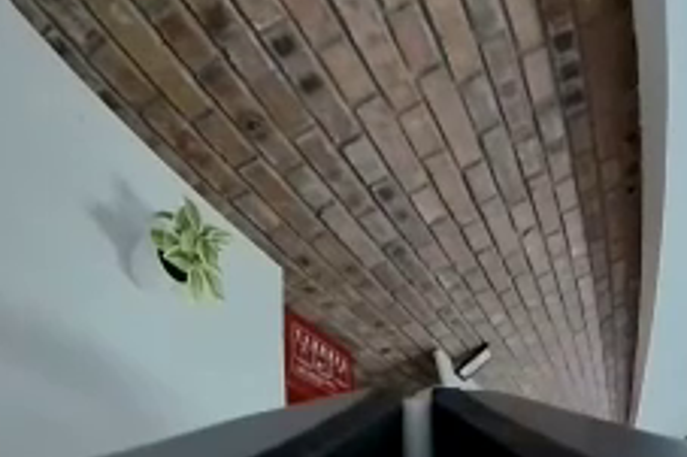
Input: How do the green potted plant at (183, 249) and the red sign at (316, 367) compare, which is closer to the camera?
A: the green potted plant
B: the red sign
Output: A
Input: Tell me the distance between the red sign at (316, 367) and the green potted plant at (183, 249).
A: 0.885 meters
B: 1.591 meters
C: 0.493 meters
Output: A
